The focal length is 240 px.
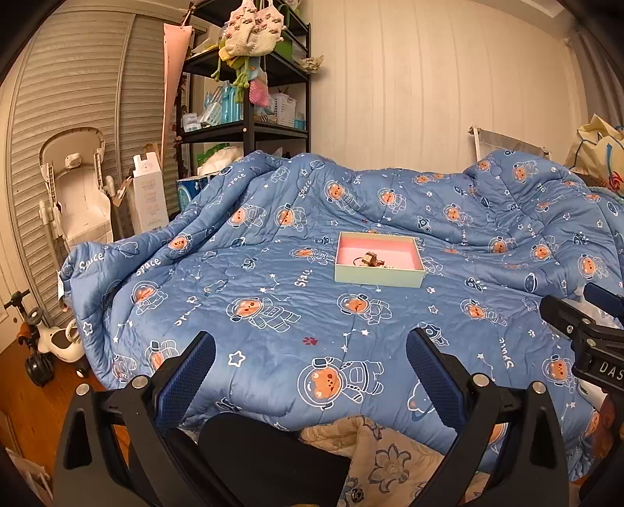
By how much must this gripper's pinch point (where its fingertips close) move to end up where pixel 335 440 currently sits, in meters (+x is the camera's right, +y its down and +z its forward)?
(0.028, 0.170, 0.089)

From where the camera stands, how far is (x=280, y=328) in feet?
1.21

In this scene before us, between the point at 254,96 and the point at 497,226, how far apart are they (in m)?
1.11

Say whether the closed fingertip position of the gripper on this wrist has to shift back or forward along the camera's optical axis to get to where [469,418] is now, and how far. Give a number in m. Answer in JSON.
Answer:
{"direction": "back", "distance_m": 0.083}

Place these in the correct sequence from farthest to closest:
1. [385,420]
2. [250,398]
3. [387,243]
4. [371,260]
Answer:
[387,243]
[371,260]
[250,398]
[385,420]

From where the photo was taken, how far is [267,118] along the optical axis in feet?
3.38

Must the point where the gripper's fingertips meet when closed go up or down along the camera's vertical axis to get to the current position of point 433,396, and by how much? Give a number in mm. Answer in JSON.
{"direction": "down", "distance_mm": 20}

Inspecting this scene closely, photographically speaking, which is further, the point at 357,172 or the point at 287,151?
the point at 287,151

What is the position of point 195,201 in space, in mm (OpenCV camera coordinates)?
(-390, -208, 721)

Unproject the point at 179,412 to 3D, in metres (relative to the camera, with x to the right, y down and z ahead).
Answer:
(-0.050, 0.057, 0.068)

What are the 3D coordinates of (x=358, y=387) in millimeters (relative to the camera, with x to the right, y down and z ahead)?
(60, 156, 268)

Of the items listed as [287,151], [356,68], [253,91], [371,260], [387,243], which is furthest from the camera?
[287,151]

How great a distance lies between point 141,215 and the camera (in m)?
0.68

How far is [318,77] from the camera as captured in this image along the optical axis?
1349 millimetres

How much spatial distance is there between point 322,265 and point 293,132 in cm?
112.5

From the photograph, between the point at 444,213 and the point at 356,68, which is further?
the point at 356,68

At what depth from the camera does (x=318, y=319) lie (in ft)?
1.30

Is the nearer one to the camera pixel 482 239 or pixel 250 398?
pixel 250 398

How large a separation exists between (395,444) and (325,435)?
0.272ft

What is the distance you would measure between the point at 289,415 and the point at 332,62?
6.293ft

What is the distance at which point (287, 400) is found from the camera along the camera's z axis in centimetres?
25.9

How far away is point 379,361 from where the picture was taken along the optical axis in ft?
1.01

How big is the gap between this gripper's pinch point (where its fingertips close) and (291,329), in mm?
250

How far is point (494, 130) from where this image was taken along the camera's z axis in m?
1.06

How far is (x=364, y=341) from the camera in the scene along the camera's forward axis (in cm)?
35.0

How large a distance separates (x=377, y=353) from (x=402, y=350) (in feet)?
0.13

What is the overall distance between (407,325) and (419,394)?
5.84 inches
